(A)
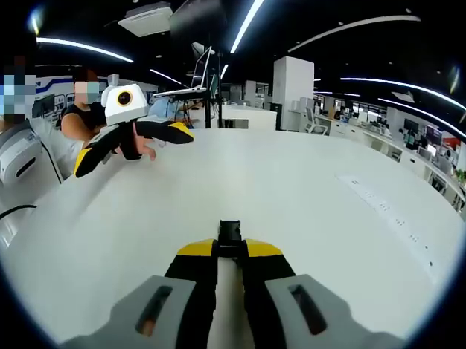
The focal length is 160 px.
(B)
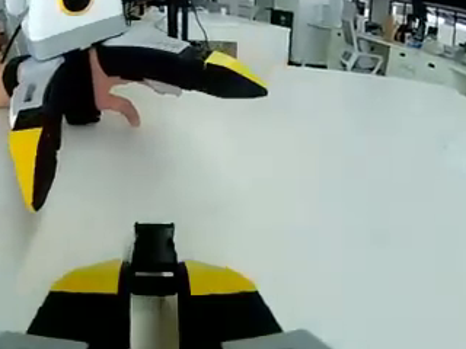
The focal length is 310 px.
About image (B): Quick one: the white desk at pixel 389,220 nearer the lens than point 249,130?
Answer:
Yes
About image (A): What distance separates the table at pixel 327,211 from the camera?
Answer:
18.6 centimetres
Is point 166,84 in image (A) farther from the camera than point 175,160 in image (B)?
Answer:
Yes
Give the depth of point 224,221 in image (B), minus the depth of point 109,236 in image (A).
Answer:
7.6 centimetres
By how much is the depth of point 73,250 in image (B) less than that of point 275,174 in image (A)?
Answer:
13.6 centimetres
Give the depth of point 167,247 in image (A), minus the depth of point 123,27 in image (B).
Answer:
-7.7 centimetres
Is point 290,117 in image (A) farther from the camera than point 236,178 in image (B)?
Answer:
Yes
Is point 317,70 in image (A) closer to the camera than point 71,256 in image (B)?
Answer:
No
